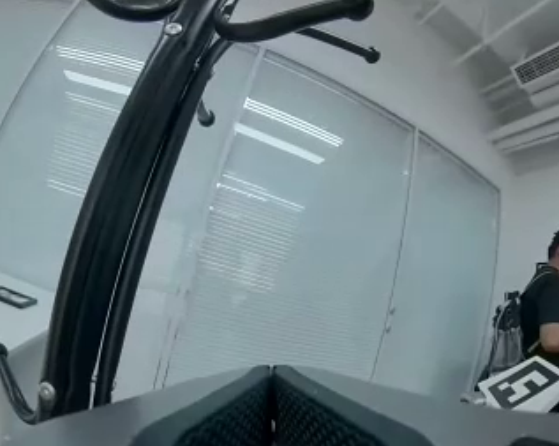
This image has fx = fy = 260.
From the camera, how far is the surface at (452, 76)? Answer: 177.6 centimeters
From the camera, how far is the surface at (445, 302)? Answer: 150.3 centimeters
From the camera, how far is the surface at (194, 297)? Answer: 106.3 centimeters
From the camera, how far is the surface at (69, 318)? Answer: 12.1 centimeters
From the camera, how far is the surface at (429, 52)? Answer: 171.3 centimeters
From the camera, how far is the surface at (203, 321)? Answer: 106.3 centimeters
